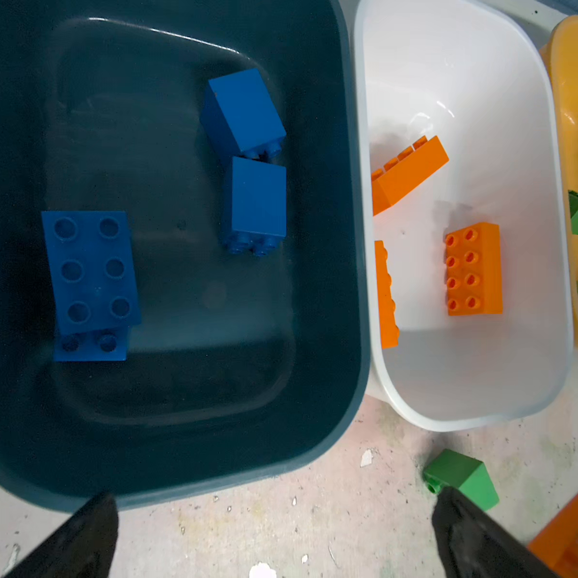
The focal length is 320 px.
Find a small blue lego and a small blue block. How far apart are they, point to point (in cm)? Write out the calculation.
Small blue lego: at (256, 181), depth ≈ 18.0 cm
Small blue block: at (89, 249), depth ≈ 13.9 cm
Offset across the image ≈ 8.1 cm
Depth offset = 18.0 - 13.9 = 4.1 cm
Straight-line distance = √(offset across the image² + depth offset²) = √(8.1² + 4.1²) = 9.1 cm
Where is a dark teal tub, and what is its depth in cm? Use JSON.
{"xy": [72, 85], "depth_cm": 17.7}
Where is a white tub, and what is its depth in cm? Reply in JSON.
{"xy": [452, 75], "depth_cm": 24.1}
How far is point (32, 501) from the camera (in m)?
0.110
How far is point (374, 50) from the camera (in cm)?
21.5
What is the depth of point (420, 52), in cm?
22.4
